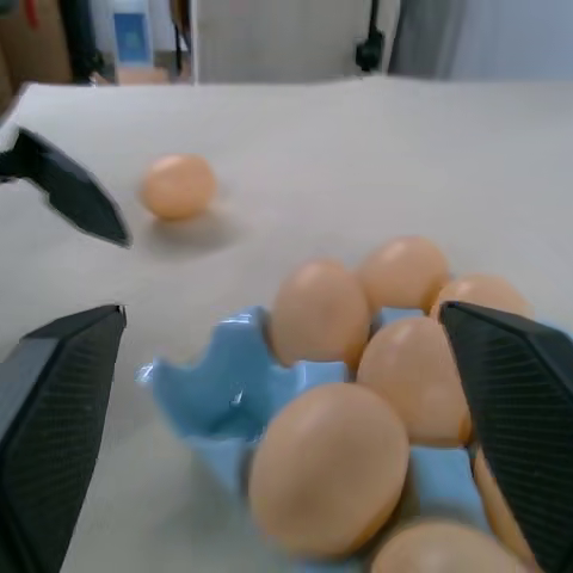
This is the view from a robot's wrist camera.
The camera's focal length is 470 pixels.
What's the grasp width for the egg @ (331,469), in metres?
0.042
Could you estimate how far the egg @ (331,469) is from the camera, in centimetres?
12.9
